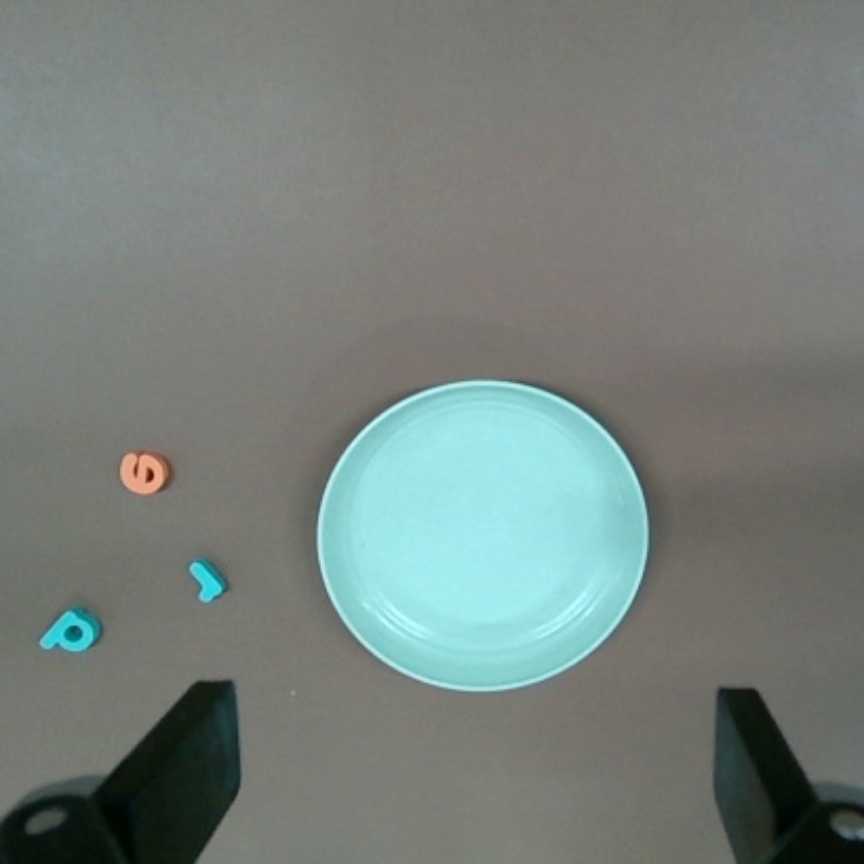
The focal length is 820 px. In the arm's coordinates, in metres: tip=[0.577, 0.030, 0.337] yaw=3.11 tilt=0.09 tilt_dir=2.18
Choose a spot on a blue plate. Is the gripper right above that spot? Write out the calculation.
Blue plate: at (483, 529)
Where the gripper would land: (485, 406)
Offset right in the picture ≈ -0.004 m
Offset up in the picture ≈ -0.079 m
Picture right, in the arm's axes = (cos(yaw), sin(yaw)) = (cos(3.11), sin(3.11)) = (-1.000, 0.032)
Picture up, in the arm's axes = (-sin(yaw), cos(yaw)) = (-0.032, -1.000)
Move = offset right × picture right + offset up × picture up = -0.004 × (-1.000, 0.032) + (-0.079) × (-0.032, -1.000) = (0.007, 0.079) m
New position = tip + move = (0.577, 0.030) + (0.007, 0.079) = (0.584, 0.109) m
Distance to move = √(0.007² + 0.079²) = 0.079 m
Lined up (within 0.02 m)? 0.079 ≥ 0.02, so no
